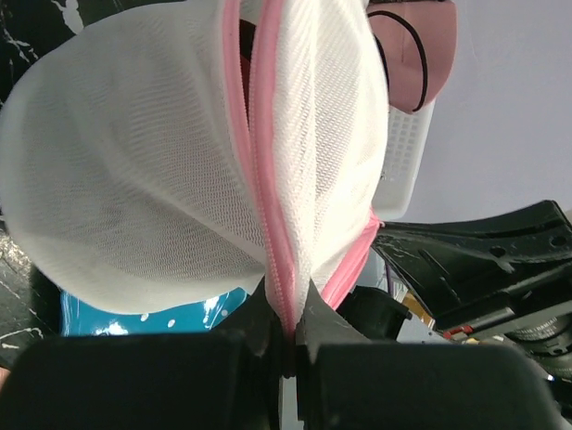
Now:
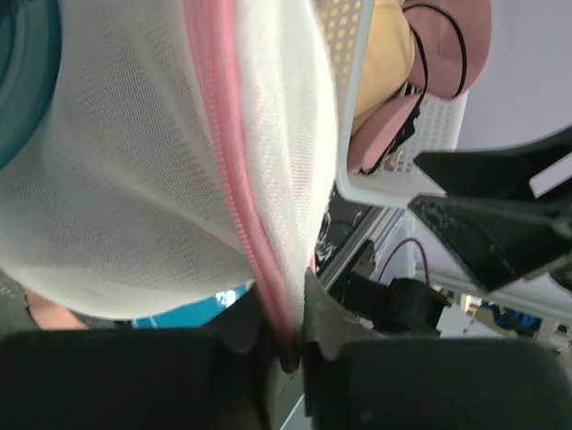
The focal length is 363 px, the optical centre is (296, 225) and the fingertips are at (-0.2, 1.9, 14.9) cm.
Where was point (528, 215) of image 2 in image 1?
[477, 250]
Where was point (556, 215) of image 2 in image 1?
[501, 254]
